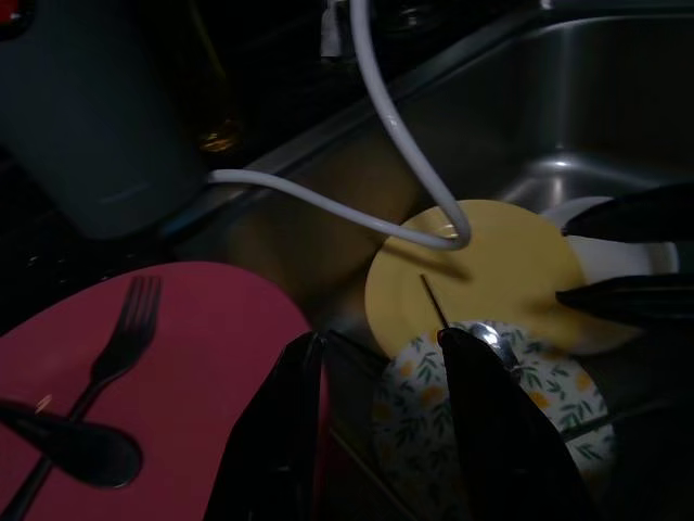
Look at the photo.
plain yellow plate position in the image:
(x=488, y=271)
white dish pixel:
(x=641, y=254)
